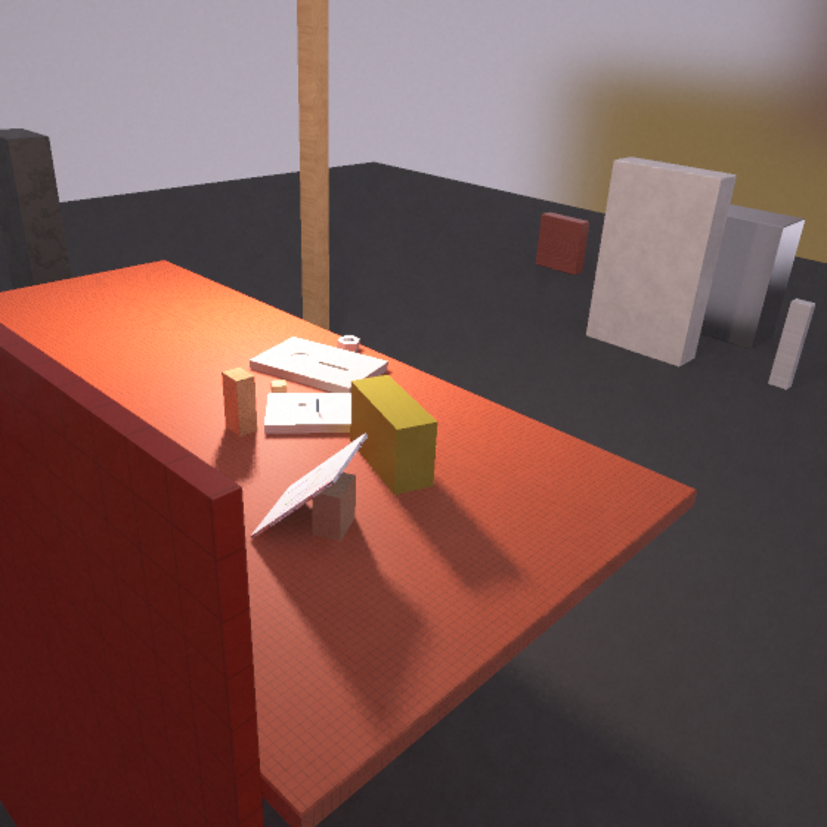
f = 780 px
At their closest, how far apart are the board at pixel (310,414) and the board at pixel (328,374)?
around 0.018m
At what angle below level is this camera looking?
around 27 degrees
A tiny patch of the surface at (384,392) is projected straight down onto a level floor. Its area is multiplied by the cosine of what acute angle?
around 0 degrees
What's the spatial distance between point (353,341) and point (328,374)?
around 0.154m
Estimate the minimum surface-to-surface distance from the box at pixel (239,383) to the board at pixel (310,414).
around 0.011m
